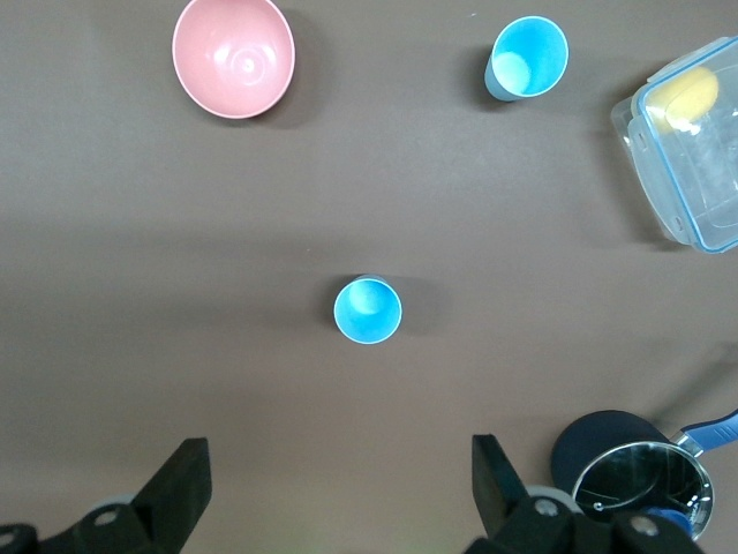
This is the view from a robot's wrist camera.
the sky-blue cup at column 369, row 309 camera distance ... 59.0 cm
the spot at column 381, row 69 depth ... 53.5 cm
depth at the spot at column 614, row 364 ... 60.2 cm
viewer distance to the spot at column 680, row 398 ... 61.0 cm
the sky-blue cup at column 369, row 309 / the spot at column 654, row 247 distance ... 37.6 cm
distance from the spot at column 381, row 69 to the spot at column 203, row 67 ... 21.0 cm
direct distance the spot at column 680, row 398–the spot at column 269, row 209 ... 61.5 cm
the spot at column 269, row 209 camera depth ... 57.3 cm
